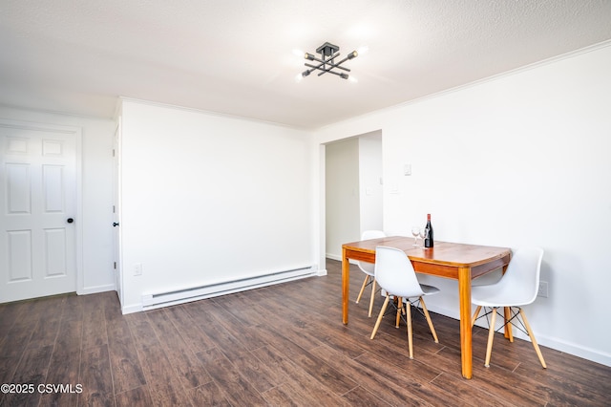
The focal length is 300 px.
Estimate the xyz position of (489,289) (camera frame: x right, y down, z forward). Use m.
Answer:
(1.48, 0.70, 2.38)

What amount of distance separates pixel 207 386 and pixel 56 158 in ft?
11.6

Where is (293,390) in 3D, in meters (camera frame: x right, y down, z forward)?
(-0.07, 1.17, 1.84)

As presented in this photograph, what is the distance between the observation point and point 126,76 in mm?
2592

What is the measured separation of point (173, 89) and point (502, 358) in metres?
3.63

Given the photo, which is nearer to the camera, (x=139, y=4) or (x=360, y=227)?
(x=139, y=4)

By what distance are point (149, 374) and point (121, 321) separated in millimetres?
1172

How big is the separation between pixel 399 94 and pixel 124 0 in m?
2.43

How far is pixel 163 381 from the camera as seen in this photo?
6.39 feet

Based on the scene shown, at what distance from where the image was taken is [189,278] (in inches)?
139

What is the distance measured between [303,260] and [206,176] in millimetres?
1932

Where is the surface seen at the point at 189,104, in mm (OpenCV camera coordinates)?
(-1324, -1128, 3371)

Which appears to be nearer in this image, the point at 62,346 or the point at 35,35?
the point at 35,35

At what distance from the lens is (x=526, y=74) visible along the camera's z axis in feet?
8.03

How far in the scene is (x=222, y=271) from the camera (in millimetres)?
3779

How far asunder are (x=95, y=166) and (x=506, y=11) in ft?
14.9

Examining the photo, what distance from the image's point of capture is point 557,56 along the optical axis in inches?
88.7

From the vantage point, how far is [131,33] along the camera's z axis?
1927 mm

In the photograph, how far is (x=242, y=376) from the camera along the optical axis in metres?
1.99

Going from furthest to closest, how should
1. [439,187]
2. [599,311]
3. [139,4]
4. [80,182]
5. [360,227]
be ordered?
[360,227]
[80,182]
[439,187]
[599,311]
[139,4]

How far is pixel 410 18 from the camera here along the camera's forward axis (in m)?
1.79

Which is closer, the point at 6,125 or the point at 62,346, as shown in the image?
the point at 62,346

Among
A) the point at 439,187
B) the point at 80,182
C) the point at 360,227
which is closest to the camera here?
the point at 439,187
